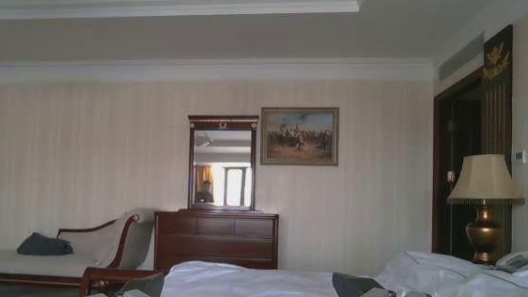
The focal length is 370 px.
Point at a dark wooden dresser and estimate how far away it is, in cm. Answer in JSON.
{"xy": [240, 238], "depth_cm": 326.1}
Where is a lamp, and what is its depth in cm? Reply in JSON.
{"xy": [485, 185], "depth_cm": 225.6}
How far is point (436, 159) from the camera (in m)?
3.47
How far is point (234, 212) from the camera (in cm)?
327.3
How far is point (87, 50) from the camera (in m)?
3.56
